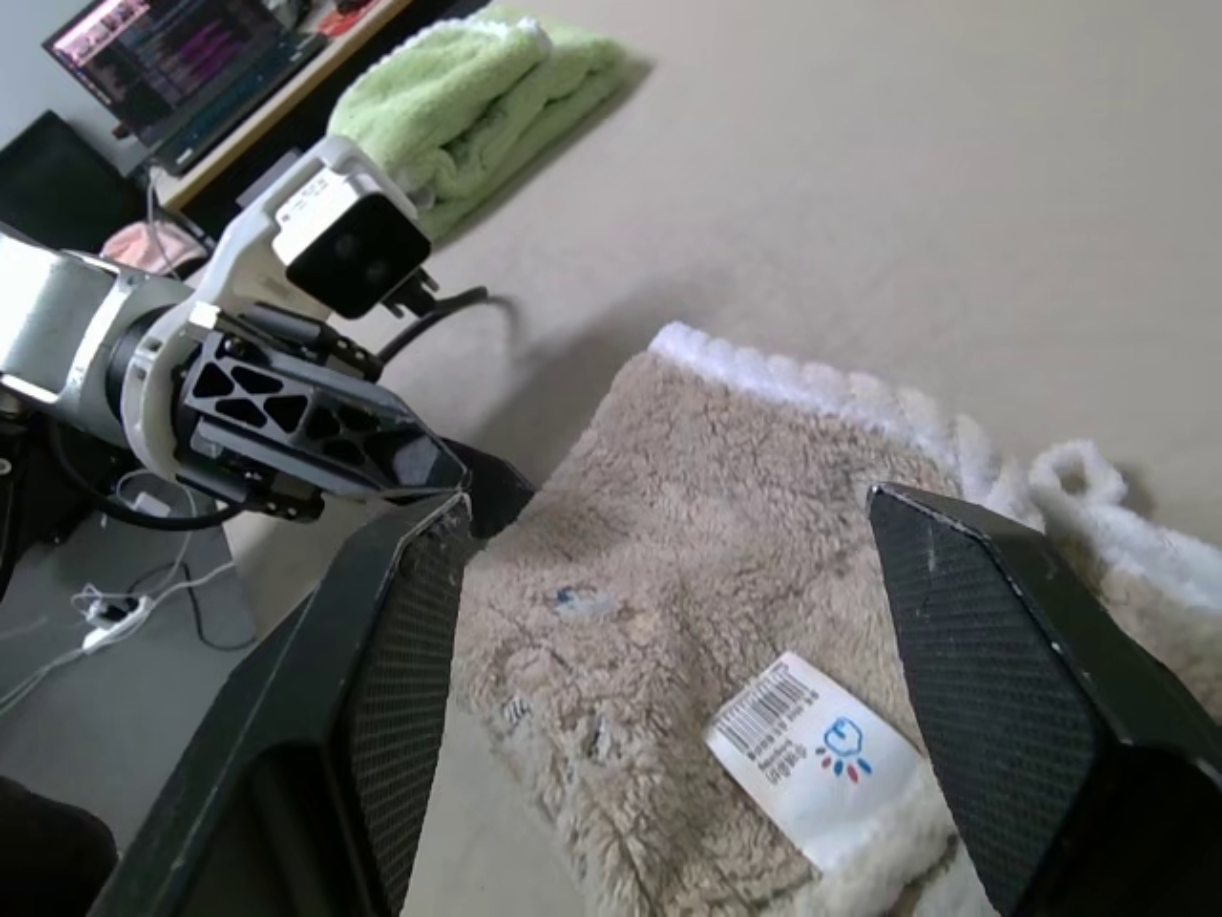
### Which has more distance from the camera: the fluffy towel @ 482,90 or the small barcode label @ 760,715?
The fluffy towel is more distant.

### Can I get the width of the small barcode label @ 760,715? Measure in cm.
1.1 centimetres wide.

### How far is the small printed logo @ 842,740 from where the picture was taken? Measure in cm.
Depth: 13.8 centimetres.

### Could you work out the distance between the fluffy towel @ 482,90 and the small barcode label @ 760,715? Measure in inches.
Around 13.7 inches, point to point.

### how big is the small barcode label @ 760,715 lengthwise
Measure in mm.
I'd put the small barcode label @ 760,715 at 18 millimetres.

